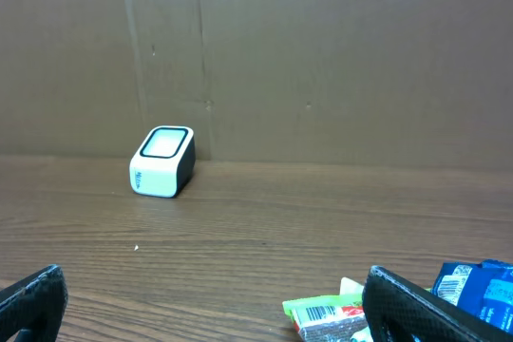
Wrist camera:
**Question:** Operator question: is the blue packet located at (x=478, y=286) to the gripper's left in this view?
**Answer:** no

**Question:** Find the gripper-frame vertical offset from the pointing axis to the blue packet located at (x=478, y=286).
**Answer:** 78 mm down

**Question:** Compute the distance along the gripper's forward axis from the finger tips to the blue packet located at (x=478, y=286).
**Answer:** 76 mm

